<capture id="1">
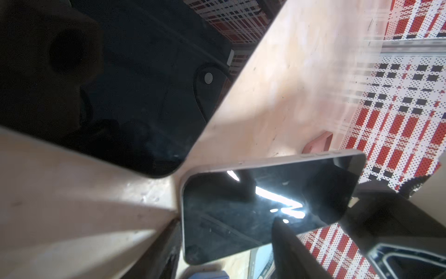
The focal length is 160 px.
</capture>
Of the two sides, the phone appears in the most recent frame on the right.
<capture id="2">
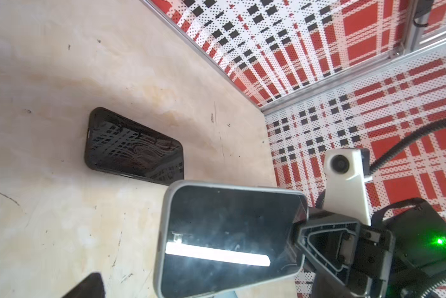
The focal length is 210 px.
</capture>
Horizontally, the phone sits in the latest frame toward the left.
